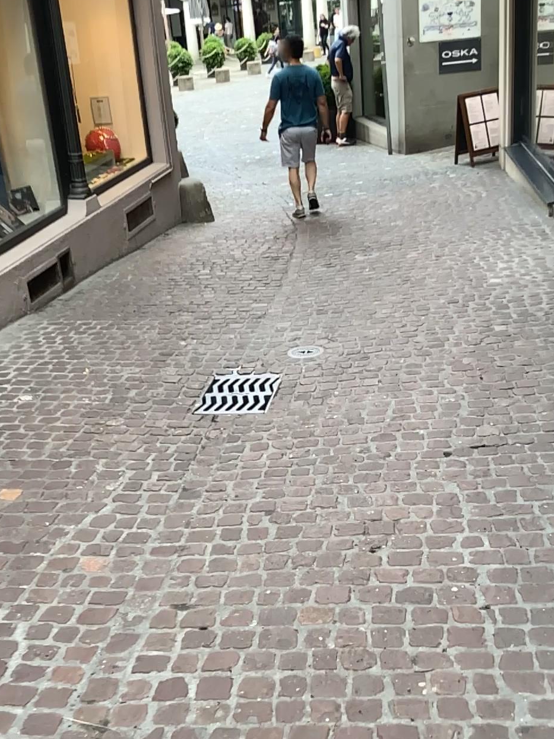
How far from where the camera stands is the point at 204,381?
4.91 metres

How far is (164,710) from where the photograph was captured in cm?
237

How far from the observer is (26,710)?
240cm

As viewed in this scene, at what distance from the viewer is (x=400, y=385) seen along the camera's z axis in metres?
4.57

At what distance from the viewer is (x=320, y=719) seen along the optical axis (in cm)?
228

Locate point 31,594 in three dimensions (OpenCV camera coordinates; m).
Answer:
(-0.79, 0.72, 2.96)

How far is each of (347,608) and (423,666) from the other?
14.3 inches

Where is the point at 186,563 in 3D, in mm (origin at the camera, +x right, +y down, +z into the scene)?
(-300, 646, 3104)

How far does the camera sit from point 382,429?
407cm

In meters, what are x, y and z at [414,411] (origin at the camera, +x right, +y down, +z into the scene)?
(0.61, 0.19, 4.23)

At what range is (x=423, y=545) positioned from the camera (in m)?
3.07

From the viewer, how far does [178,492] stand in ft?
11.9

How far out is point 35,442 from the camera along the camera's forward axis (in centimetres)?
421
